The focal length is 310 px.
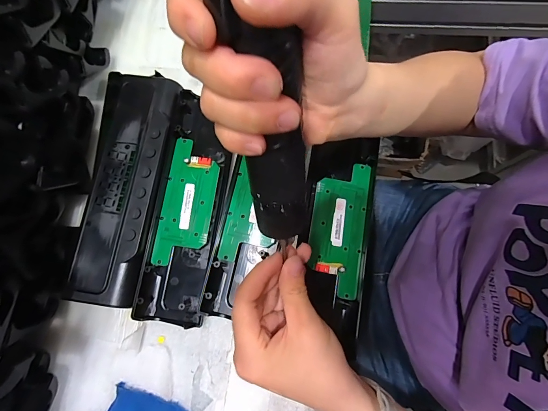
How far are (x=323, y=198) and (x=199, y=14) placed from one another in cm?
22.4

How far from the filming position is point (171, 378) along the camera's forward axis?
0.304 meters

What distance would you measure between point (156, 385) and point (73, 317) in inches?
4.53

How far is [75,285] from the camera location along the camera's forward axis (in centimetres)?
29.2

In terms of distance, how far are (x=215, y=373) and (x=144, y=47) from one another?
390mm

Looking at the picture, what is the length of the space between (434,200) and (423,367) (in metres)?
0.245

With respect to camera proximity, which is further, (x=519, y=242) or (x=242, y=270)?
(x=242, y=270)

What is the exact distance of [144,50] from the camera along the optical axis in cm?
38.9

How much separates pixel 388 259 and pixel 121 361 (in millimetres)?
383

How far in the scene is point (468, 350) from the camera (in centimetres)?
29.3

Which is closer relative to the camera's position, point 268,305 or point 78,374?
point 268,305

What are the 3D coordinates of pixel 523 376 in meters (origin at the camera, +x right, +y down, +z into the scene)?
(0.186, 0.127, 0.229)

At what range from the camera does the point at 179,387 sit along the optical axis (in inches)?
11.86

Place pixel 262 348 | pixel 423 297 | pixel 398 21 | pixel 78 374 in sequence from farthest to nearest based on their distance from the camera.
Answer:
pixel 398 21 > pixel 423 297 > pixel 78 374 > pixel 262 348

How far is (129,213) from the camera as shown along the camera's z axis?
1.003ft

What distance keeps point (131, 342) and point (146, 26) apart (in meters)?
0.375

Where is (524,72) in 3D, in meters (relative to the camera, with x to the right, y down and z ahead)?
(0.199, -0.106, 0.244)

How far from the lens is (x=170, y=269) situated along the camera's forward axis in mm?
327

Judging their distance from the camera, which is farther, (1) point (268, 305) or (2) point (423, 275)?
(2) point (423, 275)

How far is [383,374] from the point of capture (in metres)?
0.455

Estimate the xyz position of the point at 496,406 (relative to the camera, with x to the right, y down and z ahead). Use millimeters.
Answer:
(181, 163, 249)

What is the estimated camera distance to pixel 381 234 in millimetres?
515

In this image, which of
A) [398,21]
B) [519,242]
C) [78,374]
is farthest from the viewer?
[398,21]
